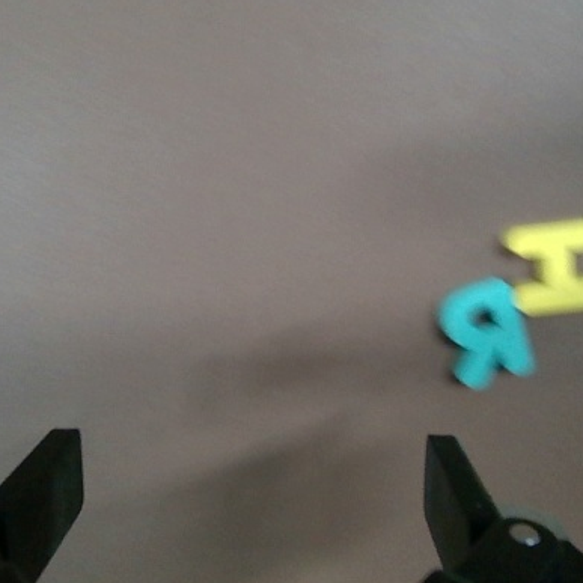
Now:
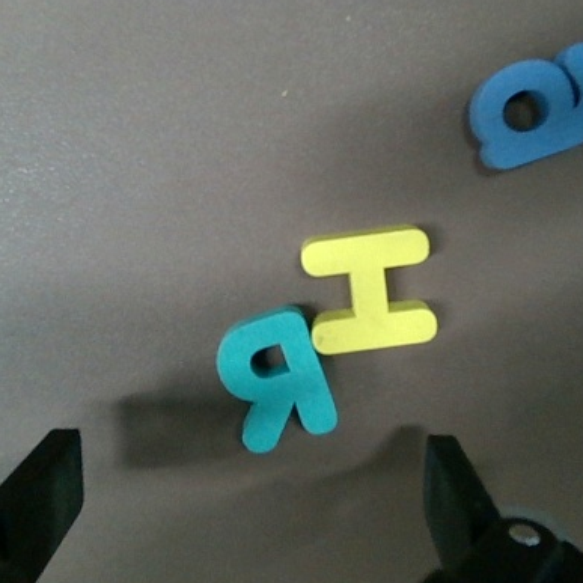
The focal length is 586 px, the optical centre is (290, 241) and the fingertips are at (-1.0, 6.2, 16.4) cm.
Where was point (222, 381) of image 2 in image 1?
[444, 331]
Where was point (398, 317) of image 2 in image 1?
[580, 287]
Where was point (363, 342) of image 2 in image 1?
[554, 306]
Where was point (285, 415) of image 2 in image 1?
[494, 359]
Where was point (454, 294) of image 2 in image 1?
out of view
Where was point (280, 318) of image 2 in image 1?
[490, 286]
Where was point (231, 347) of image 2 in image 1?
[452, 306]
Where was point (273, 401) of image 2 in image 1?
[485, 348]
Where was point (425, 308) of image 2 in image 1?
out of view
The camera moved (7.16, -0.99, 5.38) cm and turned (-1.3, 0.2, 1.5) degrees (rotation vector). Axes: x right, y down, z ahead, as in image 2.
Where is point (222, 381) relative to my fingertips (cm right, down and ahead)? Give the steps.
In image 1: (444, 331)
Lens distortion: small
Corrected for the turn = (444, 331) rotated by (1.3, -0.2, -1.5) degrees = (443, 313)
Parallax in x = 443 - 222 = 221 px
Pixels from centre = 443 - 290 = 153 px
Depth = (focal length · move right - pixels from centre · move ahead) / parallax = (586 · 7.16 - 153 · 5.38) / 221 = (4195.76 - 823.14) / 221 = 3372.62 / 221 = 15.3 cm
Right of the camera = (x - centre x) · depth / focal length = (222 - 290) · 15.3 / 586 = -1.8 cm
Down from the camera = (y - centre y) · depth / focal length = (381 - 241) · 15.3 / 586 = 3.7 cm
Offset = (right, down, depth) - fingertips = (-1.8, 3.7, 15.3) - (-1.0, 6.2, 16.4) = (-0.8, -2.5, -1.1) cm
Between the fingers? no
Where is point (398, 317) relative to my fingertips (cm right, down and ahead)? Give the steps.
In image 1: (580, 287)
Lens distortion: small
Corrected for the turn = (580, 287) rotated by (1.3, -0.2, -1.5) degrees = (578, 266)
Parallax in x = 578 - 398 = 180 px
Pixels from centre = 578 - 290 = 288 px
Depth = (focal length · move right - pixels from centre · move ahead) / parallax = (586 · 7.16 - 288 · 5.38) / 180 = (4195.76 - 1549.44) / 180 = 2646.32 / 180 = 14.7 cm
Right of the camera = (x - centre x) · depth / focal length = (398 - 290) · 14.7 / 586 = 2.7 cm
Down from the camera = (y - centre y) · depth / focal length = (317 - 241) · 14.7 / 586 = 1.9 cm
Offset = (right, down, depth) - fingertips = (2.7, 1.9, 14.7) - (-1.0, 6.2, 16.4) = (3.7, -4.3, -1.7) cm
Between the fingers? no
